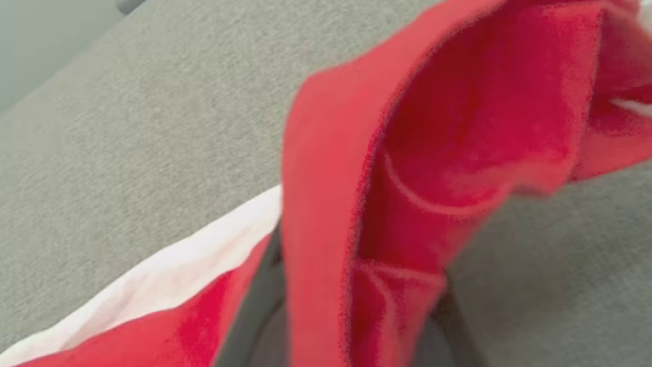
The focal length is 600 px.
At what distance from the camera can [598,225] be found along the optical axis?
0.166 meters

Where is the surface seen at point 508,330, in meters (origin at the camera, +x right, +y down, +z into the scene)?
(0.050, 0.040, 0.168)

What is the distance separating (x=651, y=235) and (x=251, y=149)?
0.143m

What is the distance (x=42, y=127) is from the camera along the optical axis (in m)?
0.342

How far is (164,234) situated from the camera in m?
0.247

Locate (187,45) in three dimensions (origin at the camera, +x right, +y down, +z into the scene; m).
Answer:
(-0.069, -0.069, 0.297)

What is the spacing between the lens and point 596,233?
166 mm

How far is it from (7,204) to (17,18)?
37.6 centimetres

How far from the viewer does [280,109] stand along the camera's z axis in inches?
9.49

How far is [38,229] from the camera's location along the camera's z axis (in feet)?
0.971

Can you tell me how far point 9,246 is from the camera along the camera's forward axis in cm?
30.4

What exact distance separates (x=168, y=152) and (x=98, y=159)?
5.1cm

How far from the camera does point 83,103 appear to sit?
1.073ft

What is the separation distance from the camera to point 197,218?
9.47 inches

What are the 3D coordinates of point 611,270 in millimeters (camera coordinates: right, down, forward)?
(75, 23, 160)
